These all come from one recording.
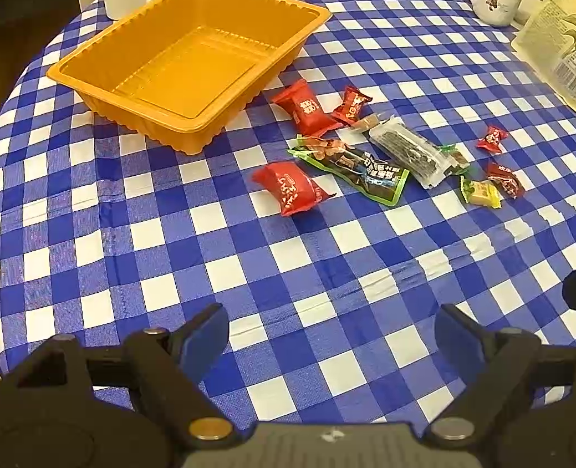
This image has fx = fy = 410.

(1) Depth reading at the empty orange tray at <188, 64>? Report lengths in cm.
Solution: 47.2
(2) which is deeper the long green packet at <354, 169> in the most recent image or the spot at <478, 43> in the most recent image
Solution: spot at <478, 43> in the most recent image
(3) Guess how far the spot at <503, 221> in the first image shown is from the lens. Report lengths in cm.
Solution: 36.9
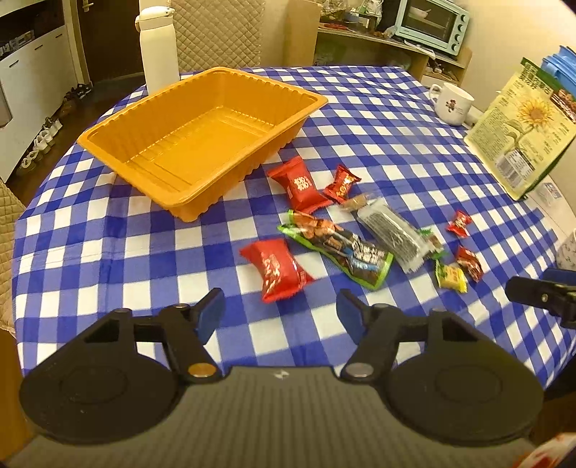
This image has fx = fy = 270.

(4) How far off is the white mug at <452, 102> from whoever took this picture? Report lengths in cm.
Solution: 46.4
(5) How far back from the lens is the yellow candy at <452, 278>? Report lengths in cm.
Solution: 24.1
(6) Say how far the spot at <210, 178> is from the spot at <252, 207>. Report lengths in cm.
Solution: 8.2
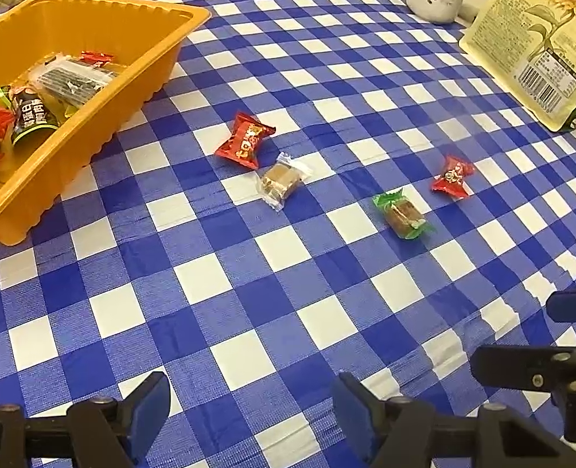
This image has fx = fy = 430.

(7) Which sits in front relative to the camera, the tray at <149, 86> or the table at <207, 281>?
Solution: table
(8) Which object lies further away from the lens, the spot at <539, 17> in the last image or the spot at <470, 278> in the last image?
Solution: spot at <539, 17> in the last image
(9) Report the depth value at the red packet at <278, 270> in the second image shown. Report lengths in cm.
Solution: 21.0
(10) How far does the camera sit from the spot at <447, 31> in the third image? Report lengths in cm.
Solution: 53.9
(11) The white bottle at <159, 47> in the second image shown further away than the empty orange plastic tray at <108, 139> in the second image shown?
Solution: yep
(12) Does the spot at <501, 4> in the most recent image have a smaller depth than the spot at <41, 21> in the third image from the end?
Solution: yep
